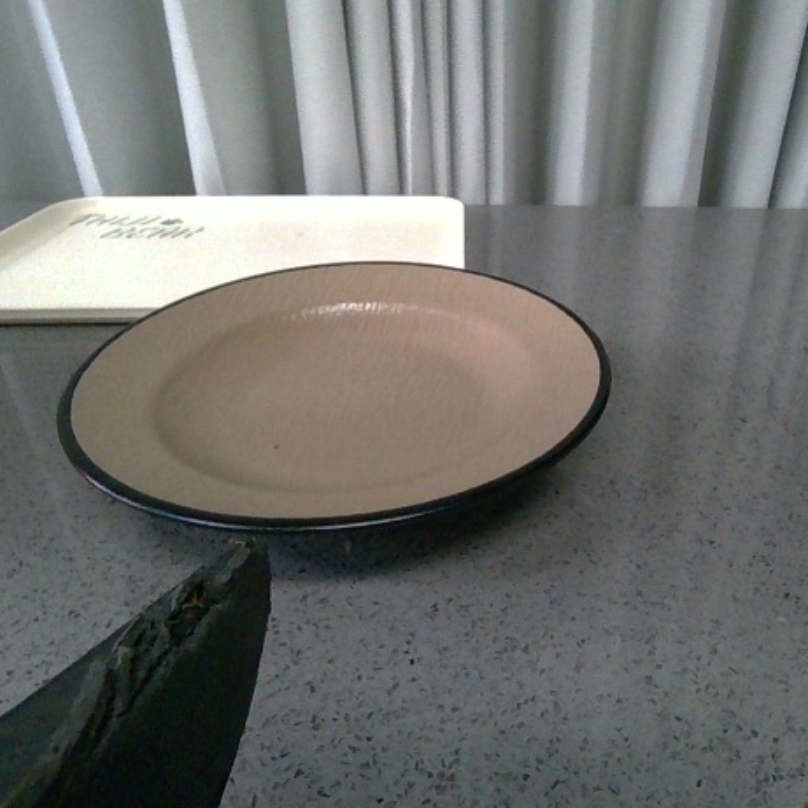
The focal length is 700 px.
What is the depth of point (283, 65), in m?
0.66
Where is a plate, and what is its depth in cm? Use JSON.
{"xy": [318, 398], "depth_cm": 33.2}
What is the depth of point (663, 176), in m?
0.71
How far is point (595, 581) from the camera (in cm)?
25.3
